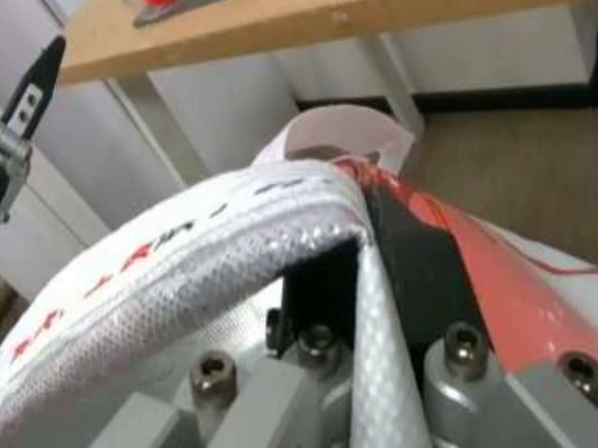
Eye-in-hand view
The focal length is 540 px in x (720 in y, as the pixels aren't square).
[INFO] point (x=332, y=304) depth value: 4.5 inches
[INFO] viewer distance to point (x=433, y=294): 4.3 inches
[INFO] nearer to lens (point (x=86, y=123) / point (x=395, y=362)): Point (x=395, y=362)
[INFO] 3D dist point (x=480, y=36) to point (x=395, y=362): 46.8 inches
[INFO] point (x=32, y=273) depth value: 48.0 inches
